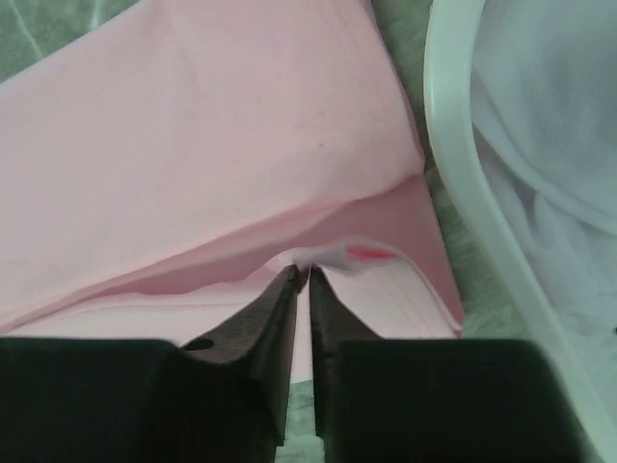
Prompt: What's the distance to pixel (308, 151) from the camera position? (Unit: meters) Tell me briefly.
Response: The camera is separated from pixel (308, 151) by 0.191m.

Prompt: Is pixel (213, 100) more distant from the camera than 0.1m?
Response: Yes.

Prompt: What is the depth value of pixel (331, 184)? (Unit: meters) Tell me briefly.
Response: Relative to the camera, pixel (331, 184) sits at a depth of 0.195m.

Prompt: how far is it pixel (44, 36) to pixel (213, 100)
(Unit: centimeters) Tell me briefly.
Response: Taking depth into account, pixel (44, 36) and pixel (213, 100) are 9.1cm apart.

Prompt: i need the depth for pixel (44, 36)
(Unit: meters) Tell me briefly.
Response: The camera sees pixel (44, 36) at a depth of 0.188m.

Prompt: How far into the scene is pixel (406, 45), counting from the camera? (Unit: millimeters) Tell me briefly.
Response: The estimated depth of pixel (406, 45) from the camera is 169mm.

